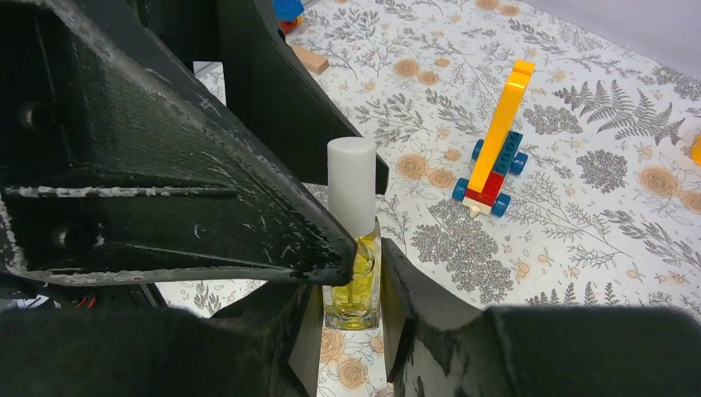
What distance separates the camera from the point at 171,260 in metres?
0.09

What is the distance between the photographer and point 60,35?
3.03 inches

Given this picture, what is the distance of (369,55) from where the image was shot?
0.57 meters

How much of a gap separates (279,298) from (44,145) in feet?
0.22

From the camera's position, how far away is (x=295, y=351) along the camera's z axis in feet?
0.24

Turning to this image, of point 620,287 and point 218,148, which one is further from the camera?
point 620,287

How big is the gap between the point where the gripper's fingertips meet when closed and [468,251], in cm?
28.8

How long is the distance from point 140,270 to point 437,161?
0.41m

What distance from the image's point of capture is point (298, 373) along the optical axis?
0.248ft

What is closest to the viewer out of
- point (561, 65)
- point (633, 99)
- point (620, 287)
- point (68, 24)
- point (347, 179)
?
point (68, 24)

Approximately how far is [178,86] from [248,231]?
37 mm

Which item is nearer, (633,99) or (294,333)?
(294,333)

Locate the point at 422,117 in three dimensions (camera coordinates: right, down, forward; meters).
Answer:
(0.096, -0.120, 0.502)

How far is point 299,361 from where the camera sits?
0.08m

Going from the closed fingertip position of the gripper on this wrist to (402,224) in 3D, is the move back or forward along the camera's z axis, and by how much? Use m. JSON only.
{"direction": "forward", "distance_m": 0.279}

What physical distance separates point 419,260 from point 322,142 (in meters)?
0.28

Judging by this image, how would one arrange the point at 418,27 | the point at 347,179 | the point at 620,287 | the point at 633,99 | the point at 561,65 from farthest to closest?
the point at 418,27 → the point at 561,65 → the point at 633,99 → the point at 620,287 → the point at 347,179

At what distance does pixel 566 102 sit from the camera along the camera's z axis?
1.591 feet

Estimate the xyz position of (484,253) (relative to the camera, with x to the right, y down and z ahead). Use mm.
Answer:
(146, 57, 401)

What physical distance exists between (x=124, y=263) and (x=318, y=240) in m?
0.05

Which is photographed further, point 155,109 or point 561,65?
point 561,65

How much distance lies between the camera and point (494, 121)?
0.32 m

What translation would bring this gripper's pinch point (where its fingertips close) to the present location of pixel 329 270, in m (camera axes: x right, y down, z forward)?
(-0.005, -0.001, -0.059)

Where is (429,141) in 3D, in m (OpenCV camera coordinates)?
(0.102, -0.083, 0.481)

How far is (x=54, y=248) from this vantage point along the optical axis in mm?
89

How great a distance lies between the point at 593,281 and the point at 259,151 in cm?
40.9

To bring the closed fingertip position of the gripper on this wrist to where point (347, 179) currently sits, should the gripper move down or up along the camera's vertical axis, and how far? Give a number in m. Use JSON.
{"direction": "up", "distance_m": 0.025}
